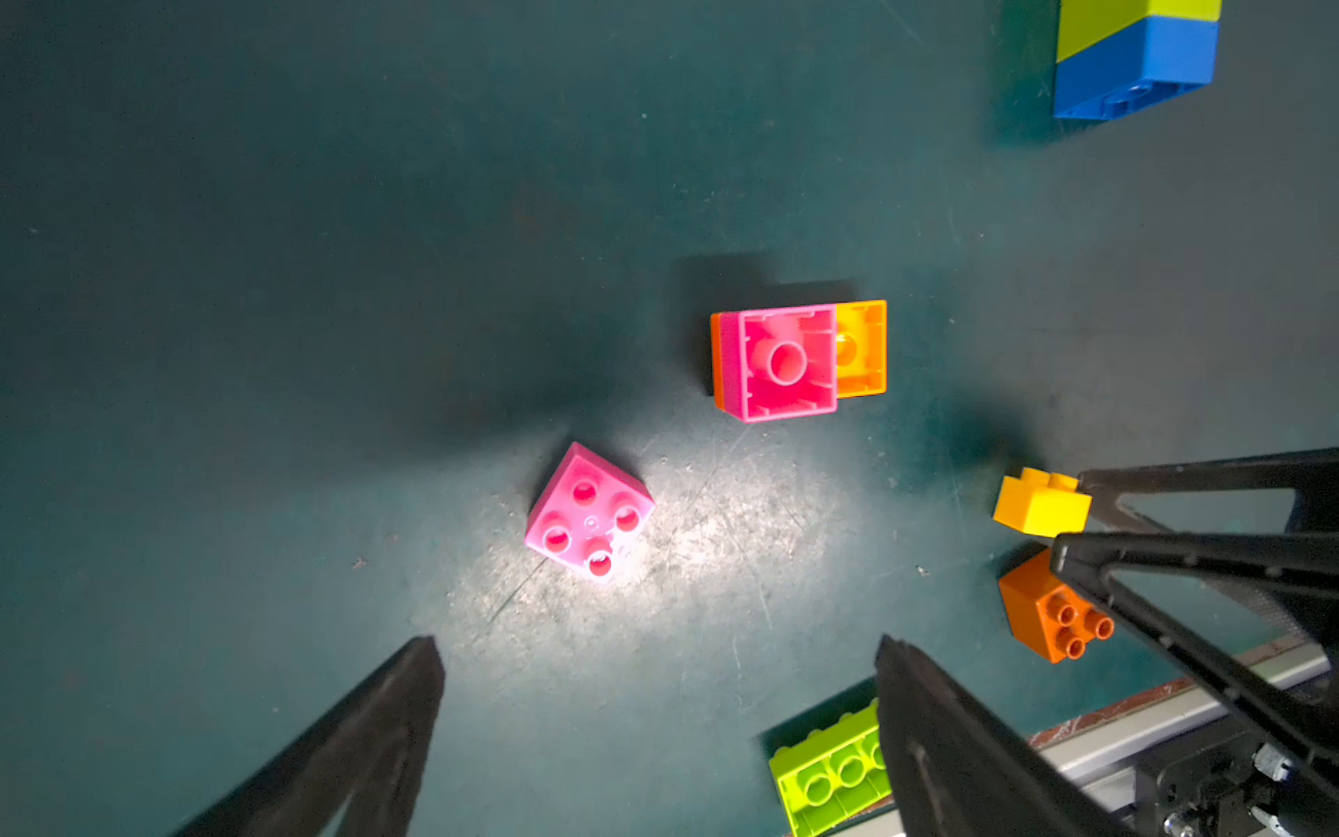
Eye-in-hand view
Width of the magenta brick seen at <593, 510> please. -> 1.3 inches.
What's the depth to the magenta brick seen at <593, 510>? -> 5.8 inches.
